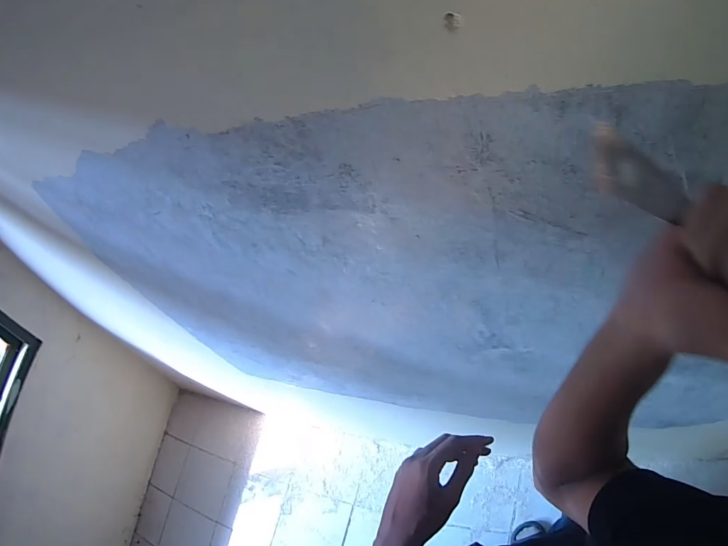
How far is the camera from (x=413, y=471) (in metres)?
0.431

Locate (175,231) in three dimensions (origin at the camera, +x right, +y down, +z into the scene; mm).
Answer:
(-290, -57, 623)

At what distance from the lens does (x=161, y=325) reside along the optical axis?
1170mm

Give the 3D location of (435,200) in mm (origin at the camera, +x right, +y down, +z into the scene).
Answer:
(66, -67, 398)

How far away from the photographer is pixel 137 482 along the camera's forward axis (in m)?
1.815

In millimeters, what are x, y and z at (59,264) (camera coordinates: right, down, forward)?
(-993, 5, 1167)

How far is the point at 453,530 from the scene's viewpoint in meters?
1.399

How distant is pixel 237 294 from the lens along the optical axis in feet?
2.471

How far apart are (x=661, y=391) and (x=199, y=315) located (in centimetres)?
99.0

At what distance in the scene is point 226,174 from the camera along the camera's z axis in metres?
0.458

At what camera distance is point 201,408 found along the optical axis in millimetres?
2098

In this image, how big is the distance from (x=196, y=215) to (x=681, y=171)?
556 millimetres

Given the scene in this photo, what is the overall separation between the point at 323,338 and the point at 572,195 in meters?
0.575

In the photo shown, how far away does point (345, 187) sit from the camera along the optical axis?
0.420 m

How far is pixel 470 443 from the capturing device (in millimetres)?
456
